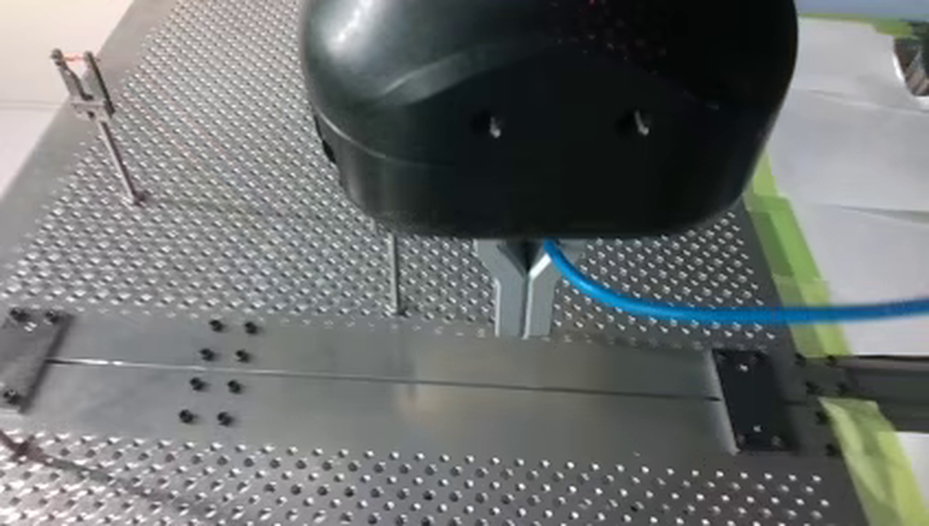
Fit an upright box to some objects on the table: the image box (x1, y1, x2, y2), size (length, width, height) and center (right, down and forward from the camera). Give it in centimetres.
- thin metal rod: [388, 232, 403, 316]; [2.5, 1.0, 7.2]; [-6.2, 1.5, 60.0] cm

